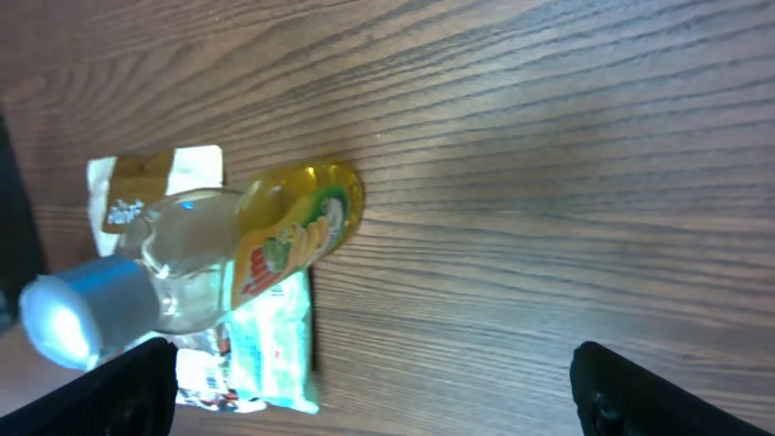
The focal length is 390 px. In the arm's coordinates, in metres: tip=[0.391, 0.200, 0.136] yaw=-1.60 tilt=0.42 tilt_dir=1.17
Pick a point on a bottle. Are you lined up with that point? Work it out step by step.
Bottle: pixel (219, 241)
Going straight down, the gripper lands at: (481, 214)
Error right in the picture ≈ -0.083 m
Error up in the picture ≈ 0.008 m (as if seen from straight overhead; perspective puts the point's pixel below the landing spot)
Picture right, in the arm's axes = (cos(yaw), sin(yaw)) = (cos(-1.60), sin(-1.60)) = (-0.029, -1.000)
Picture up, in the arm's axes = (-sin(yaw), cos(yaw)) = (1.000, -0.029)
Move = error right × picture right + error up × picture up = -0.083 × (-0.029, -1.000) + 0.008 × (1.000, -0.029) = (0.010, 0.083) m
New position = tip + move = (0.391, 0.200) + (0.010, 0.083) = (0.401, 0.283) m
Length of the move = √(0.010² + 0.083²) = 0.084 m
Lined up (within 0.02 m)? 0.084 ≥ 0.02, so no
